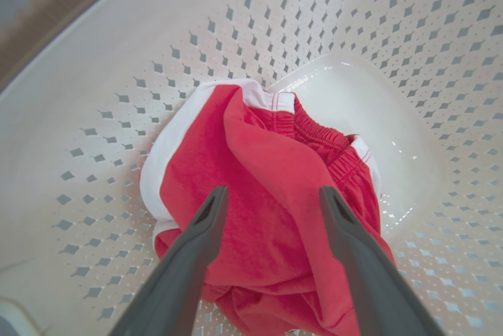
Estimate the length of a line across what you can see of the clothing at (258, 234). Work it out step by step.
Actual span: about 16.5 cm
Opposite edges: (215, 302), (327, 128)
Apparent span = sqrt((327 - 215)^2 + (302 - 128)^2) = 207 px
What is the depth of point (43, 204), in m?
0.120
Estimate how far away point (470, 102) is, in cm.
16.6
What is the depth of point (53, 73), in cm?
10.4
